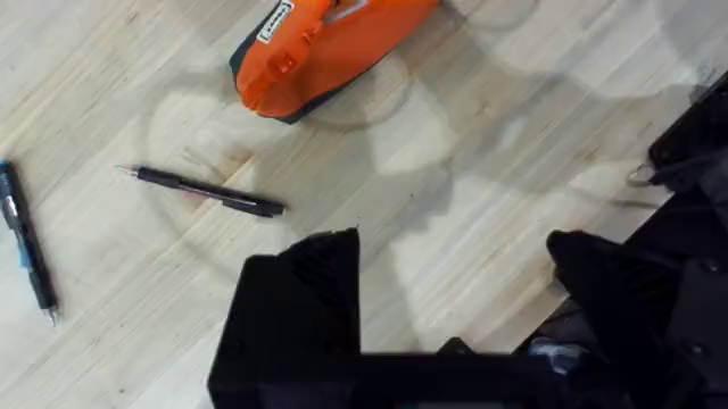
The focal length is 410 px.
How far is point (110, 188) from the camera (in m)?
0.36
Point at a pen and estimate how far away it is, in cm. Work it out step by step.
Pixel: (207, 191)
Opposite edges: (117, 166), (282, 213)
Size in the image = √((282 - 117)² + (213 - 166)²) = 172 px
True size ≈ 14.8 cm
Depth = focal length × true size / size in the image = 410 × 14.8 / 172 = 35.3 cm
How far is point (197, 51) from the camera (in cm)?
35.7
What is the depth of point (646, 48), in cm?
44.4
